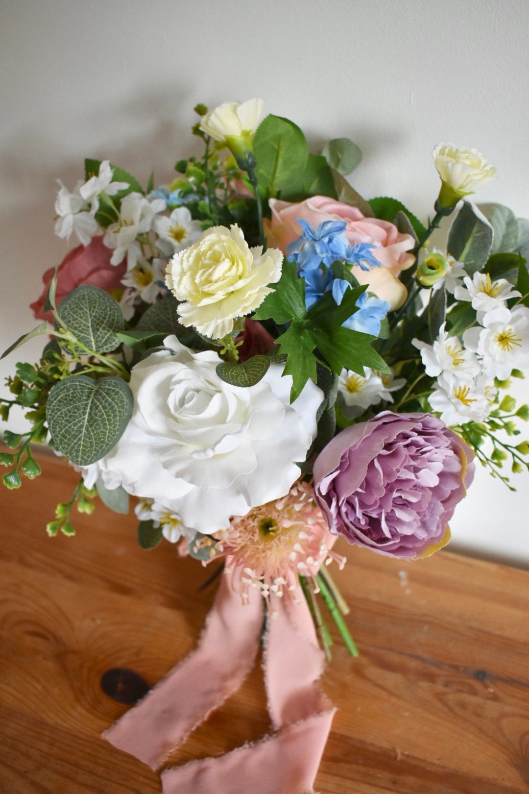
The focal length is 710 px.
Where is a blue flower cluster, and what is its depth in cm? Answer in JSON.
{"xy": [324, 280], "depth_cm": 36.7}
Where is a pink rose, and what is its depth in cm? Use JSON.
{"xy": [355, 234], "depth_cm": 38.0}
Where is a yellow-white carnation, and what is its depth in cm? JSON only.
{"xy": [221, 280], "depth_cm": 31.4}
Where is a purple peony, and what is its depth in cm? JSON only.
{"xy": [393, 483], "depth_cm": 37.0}
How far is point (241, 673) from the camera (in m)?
0.525
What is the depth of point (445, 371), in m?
0.380
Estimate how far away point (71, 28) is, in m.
0.472
